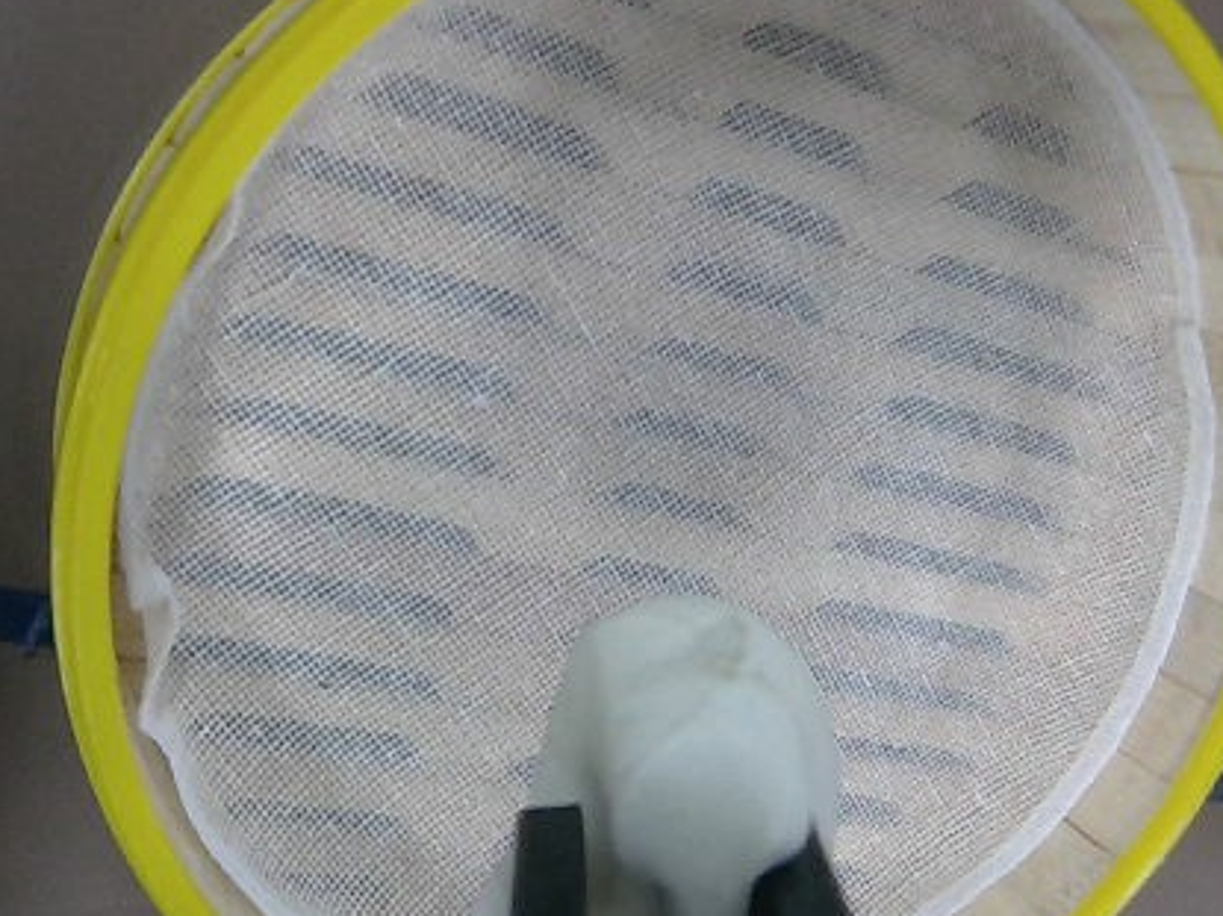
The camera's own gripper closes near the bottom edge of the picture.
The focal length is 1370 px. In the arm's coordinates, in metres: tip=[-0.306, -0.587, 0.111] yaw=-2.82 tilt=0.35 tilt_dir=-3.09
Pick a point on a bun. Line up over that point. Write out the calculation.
Bun: at (685, 731)
Spot straight below the gripper: (665, 901)
Error right in the image ≈ 0.004 m
Error up in the image ≈ 0.020 m
Image right, in the arm's axes = (cos(yaw), sin(yaw)) = (cos(-2.82), sin(-2.82)) = (-0.949, -0.316)
Image up, in the arm's axes = (-sin(yaw), cos(yaw)) = (0.316, -0.949)
Move = error right × image right + error up × image up = 0.004 × (-0.949, -0.316) + 0.020 × (0.316, -0.949) = (0.003, -0.020) m
New position = tip + move = (-0.306, -0.587) + (0.003, -0.020) = (-0.303, -0.607) m
Length of the move = √(0.003² + (-0.020)²) = 0.02022 m
Already lined up (within 0.02 m)? 0.02022 ≥ 0.02, so no
